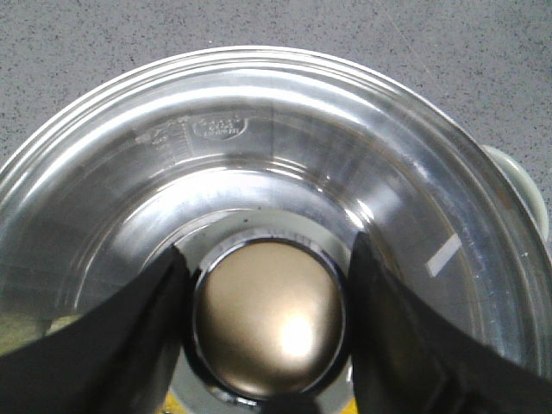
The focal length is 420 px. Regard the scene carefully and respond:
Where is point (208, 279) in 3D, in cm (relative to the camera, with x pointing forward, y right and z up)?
(10.9, -1.8, -2.4)

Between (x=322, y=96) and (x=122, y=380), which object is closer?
(x=122, y=380)

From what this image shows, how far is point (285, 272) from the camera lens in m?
0.110

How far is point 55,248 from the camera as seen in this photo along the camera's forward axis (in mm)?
201

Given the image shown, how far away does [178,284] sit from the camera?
10.7 cm

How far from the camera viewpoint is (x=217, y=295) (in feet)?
0.355

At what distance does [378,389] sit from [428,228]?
0.411 feet

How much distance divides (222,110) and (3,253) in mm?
113

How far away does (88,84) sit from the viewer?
33.8cm

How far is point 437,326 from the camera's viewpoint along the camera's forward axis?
0.271 feet

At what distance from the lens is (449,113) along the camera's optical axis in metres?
0.363

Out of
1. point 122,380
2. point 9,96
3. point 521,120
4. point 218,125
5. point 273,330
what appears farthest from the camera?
point 521,120

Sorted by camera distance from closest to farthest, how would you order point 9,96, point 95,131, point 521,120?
point 95,131 → point 9,96 → point 521,120

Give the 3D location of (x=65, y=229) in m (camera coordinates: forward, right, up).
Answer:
(0.202, -0.100, -0.020)

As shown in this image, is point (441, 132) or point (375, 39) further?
point (375, 39)

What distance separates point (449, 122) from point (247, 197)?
123mm

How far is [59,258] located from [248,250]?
0.446ft

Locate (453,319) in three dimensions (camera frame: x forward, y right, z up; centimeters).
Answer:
(19.9, 8.2, -6.1)

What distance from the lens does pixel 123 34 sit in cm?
35.5

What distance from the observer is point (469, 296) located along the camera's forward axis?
0.634ft

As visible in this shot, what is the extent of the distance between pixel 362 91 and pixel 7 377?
0.564ft

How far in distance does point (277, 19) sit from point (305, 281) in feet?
1.040

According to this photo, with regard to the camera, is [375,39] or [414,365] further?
[375,39]
